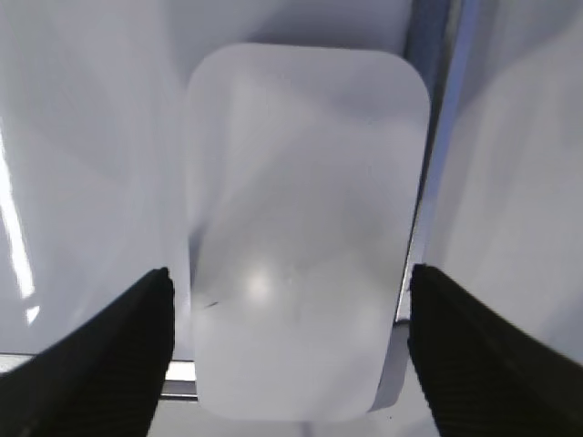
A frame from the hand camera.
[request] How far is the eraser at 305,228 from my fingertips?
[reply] Approximately 1.9 centimeters.
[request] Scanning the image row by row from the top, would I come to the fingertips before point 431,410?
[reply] Yes.
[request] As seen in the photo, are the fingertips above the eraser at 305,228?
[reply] No.
